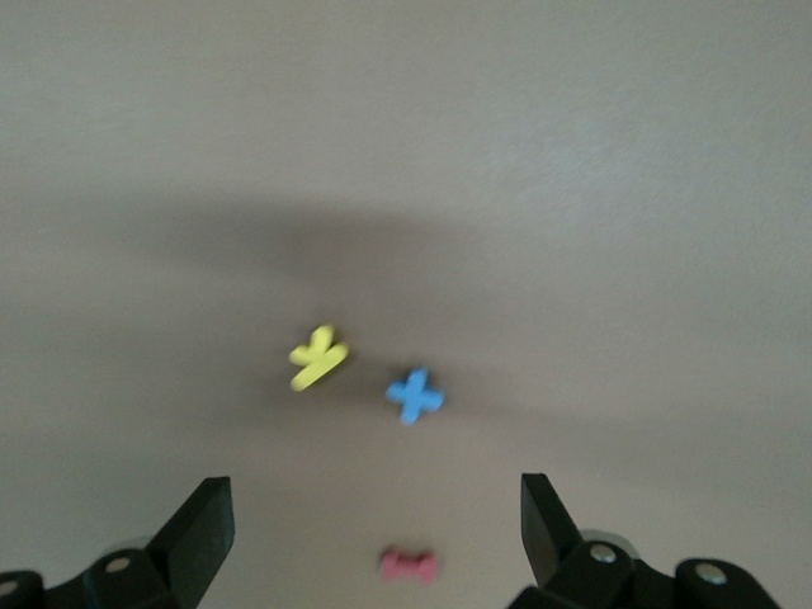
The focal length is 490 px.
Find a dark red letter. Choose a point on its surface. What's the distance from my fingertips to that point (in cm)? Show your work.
Where the fingertips would meet: pixel (376, 485), depth ≈ 16.4 cm
Dark red letter: pixel (409, 563), depth ≈ 29.4 cm
Forward = object depth - fingertip depth = 29.4 - 16.4 = 13.0 cm
Right of the fingertips ≈ 1.1 cm
Down from the fingertips ≈ 9.5 cm
Total distance = √(forward² + right² + down²) = √(13.0² + 1.1² + 9.5²) = 16.1 cm
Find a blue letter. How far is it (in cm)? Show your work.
Location: (415, 395)
Edge pixels: (404, 377), (424, 411)
Span in the image = √((424 - 404)² + (411 - 377)²) = 39 px
Actual span ≈ 2.2 cm
Distance = focal length × actual span / span in the image = 490 × 2.2 / 39 = 27.6 cm
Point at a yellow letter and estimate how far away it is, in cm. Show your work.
Location: (319, 359)
Edge pixels: (303, 345), (325, 375)
Span in the image = √((325 - 303)² + (375 - 345)²) = 37 px
Actual span ≈ 2.0 cm
Distance = focal length × actual span / span in the image = 490 × 2.0 / 37 = 26.5 cm
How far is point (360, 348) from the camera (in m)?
0.27
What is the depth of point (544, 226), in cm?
25.0
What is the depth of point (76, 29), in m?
0.24
